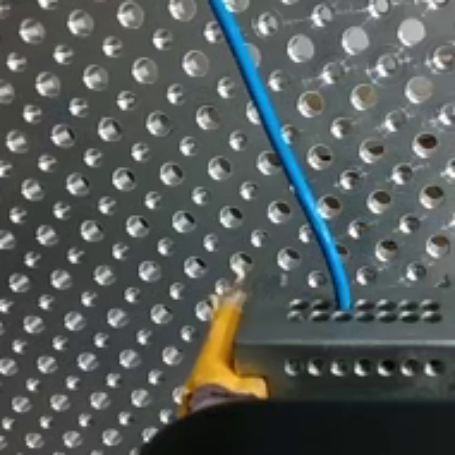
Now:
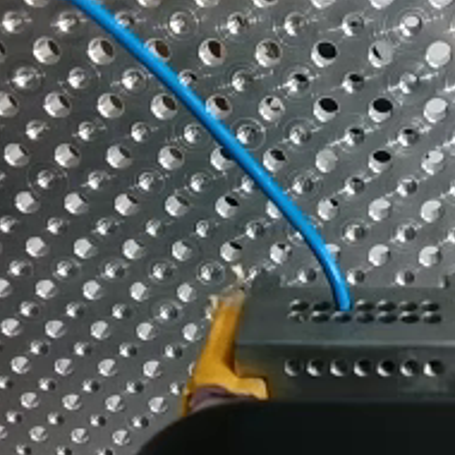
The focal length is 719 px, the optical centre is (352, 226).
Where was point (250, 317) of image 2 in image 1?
on the gripper
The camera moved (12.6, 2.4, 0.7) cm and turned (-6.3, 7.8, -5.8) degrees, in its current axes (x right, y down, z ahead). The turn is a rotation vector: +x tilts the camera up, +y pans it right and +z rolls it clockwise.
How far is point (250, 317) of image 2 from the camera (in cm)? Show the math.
In image 1: it moves with the camera, so can't triangulate
Estimated depth ≈ 12.1 cm
